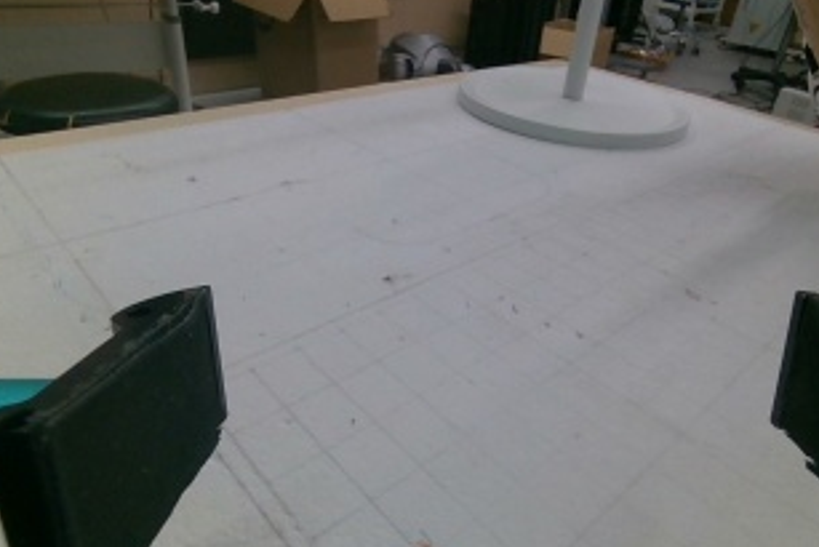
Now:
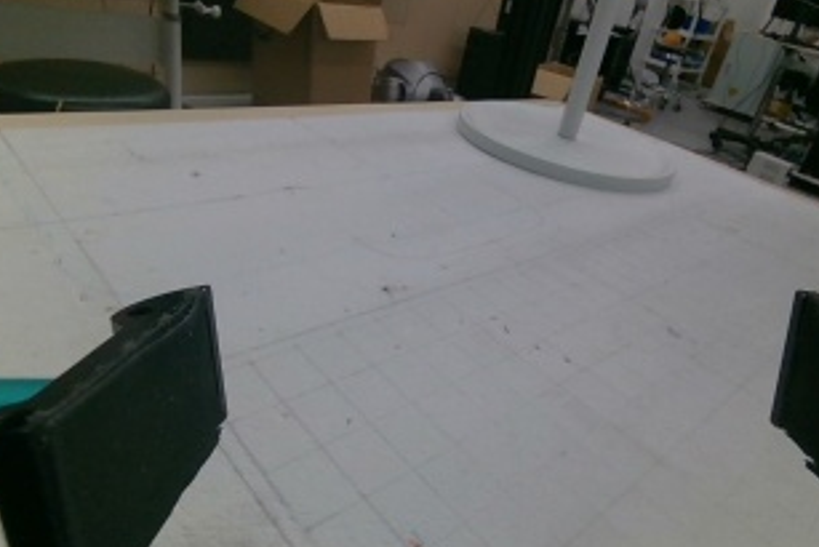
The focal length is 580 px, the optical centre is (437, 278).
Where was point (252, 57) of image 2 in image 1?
[256, 49]
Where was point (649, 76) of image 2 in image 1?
[663, 21]
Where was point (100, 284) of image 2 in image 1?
[99, 303]
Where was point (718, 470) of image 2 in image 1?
[745, 439]
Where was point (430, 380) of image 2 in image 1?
[436, 370]
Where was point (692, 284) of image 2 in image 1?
[711, 240]
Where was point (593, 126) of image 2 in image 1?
[600, 83]
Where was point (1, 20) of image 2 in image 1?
[9, 41]
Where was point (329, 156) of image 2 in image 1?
[327, 145]
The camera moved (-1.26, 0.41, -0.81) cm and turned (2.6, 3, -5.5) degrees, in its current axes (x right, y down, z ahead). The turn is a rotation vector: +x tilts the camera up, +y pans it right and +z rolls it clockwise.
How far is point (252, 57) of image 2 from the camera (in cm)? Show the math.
Same point in image 1: (256, 49)
Lens distortion: small
With the camera's turn undone = (256, 49) rotated by (-2.6, -3, 5.5) degrees = (247, 58)
Shift in x = 247 - 252 = -5 px, too small to triangulate
Estimated depth ≈ 239.1 cm
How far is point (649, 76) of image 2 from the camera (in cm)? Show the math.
Same point in image 1: (663, 21)
Lens distortion: small
With the camera's turn undone = (663, 21) rotated by (-2.6, -3, 5.5) degrees = (646, 77)
Shift in x = 646 - 649 = -3 px, too small to triangulate
Estimated depth ≈ 364.9 cm
